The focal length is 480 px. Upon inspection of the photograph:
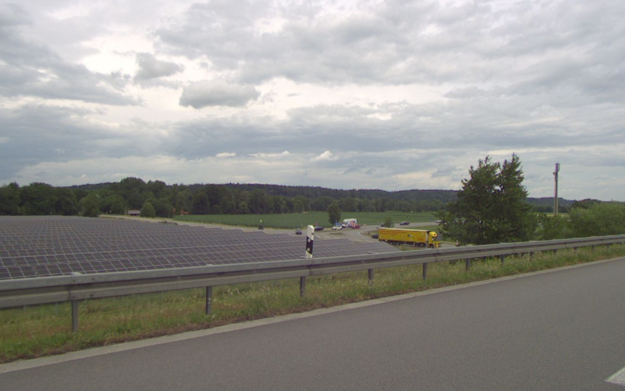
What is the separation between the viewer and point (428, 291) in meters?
9.30

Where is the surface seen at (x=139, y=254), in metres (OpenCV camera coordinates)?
(-24.20, 7.96, 65.31)

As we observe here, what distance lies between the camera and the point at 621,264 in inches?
589

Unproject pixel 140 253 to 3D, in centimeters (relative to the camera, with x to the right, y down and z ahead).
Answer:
(-2440, 785, 6592)

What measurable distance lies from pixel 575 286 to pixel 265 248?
6239 cm

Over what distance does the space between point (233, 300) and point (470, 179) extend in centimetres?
2924

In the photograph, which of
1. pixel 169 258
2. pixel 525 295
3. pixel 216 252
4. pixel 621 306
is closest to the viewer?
pixel 621 306

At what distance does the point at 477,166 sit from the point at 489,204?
230 centimetres

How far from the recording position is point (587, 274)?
40.4ft

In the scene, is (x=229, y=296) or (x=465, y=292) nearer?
(x=465, y=292)

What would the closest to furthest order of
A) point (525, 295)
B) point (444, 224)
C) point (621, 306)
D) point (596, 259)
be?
point (621, 306) → point (525, 295) → point (596, 259) → point (444, 224)

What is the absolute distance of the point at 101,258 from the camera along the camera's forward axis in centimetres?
6130

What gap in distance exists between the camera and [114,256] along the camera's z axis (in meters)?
62.9

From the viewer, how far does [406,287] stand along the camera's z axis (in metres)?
9.42

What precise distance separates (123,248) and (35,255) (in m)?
16.4

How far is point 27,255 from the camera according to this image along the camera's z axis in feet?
187

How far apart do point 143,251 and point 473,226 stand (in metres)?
51.8

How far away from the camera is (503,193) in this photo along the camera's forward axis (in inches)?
1073

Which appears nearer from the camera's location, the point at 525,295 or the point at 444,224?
the point at 525,295

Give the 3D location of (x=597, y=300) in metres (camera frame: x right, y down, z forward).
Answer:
(4.97, 1.77, 8.53)

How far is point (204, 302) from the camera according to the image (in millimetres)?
47435

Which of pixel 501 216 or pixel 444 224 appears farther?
pixel 444 224

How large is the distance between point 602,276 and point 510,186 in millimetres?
15894
